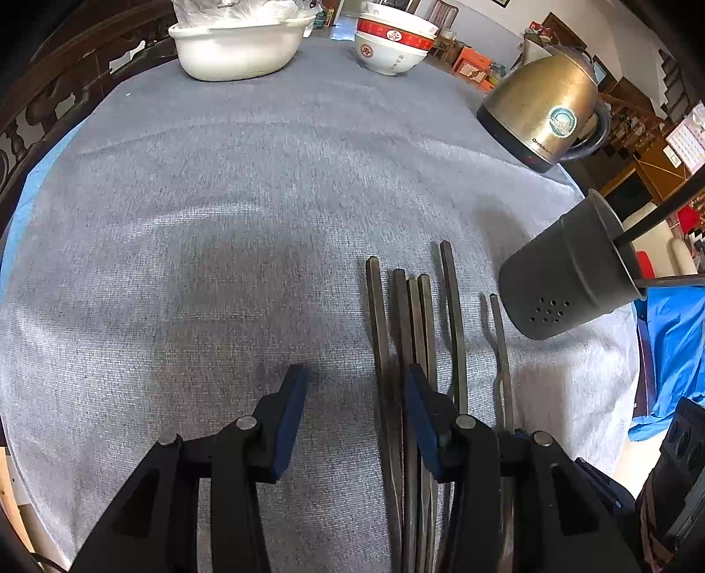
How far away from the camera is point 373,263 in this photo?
0.504ft

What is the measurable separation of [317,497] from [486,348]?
5.25 inches

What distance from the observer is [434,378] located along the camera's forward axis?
13.6cm

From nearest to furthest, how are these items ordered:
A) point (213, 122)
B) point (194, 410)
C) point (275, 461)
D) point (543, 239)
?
point (275, 461) < point (194, 410) < point (543, 239) < point (213, 122)

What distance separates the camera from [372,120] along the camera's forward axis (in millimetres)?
226

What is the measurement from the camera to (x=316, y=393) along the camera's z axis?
4.88 inches

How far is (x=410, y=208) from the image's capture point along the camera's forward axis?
0.187 m

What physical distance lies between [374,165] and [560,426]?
0.865 ft

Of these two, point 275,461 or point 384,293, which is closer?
point 275,461

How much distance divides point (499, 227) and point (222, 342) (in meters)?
0.235

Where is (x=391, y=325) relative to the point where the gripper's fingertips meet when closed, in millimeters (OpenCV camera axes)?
(22, -22, 17)

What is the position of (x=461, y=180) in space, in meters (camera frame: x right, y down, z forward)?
(0.103, -0.115, 0.223)

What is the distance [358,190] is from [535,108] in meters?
0.307

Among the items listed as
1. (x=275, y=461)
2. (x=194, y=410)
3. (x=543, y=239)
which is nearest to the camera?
(x=275, y=461)

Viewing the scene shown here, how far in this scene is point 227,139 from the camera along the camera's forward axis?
171 mm

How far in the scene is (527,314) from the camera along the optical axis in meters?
0.160

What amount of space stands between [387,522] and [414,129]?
1.087ft

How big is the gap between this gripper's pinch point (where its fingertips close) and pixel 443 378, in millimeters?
54

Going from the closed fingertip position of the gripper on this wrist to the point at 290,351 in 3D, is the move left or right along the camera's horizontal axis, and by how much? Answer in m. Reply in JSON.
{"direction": "left", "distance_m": 0.030}

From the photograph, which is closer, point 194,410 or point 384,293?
point 194,410

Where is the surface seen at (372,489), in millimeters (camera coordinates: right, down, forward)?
(10, 93, 112)

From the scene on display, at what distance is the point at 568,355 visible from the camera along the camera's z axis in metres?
0.179

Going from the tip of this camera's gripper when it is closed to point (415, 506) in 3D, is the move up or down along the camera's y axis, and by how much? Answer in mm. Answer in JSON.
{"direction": "down", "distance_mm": 72}

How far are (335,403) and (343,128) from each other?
222mm

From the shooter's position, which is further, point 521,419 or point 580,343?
point 580,343

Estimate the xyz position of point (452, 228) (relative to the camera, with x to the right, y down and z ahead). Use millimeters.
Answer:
(76, -56, 191)

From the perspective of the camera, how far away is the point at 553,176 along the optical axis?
1.077 ft
